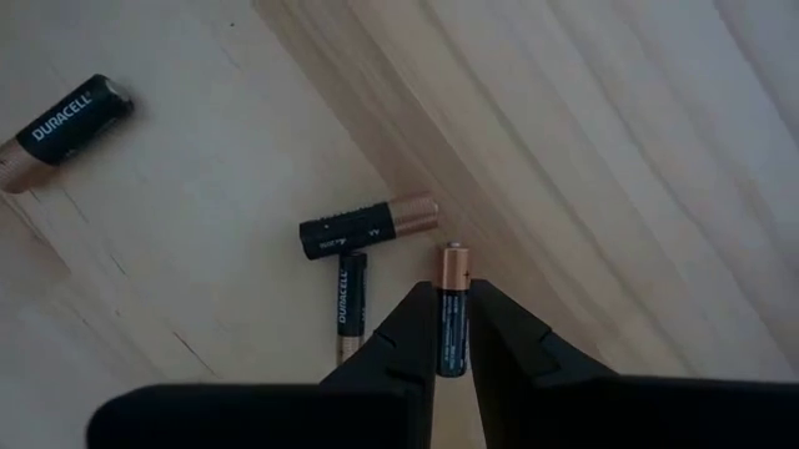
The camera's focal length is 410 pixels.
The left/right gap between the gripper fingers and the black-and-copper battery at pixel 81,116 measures 115 mm to the left.
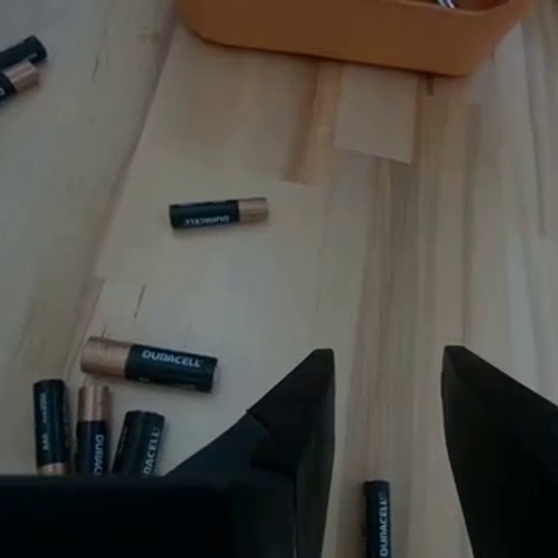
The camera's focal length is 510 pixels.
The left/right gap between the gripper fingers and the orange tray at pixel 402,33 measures 27 mm to the right.
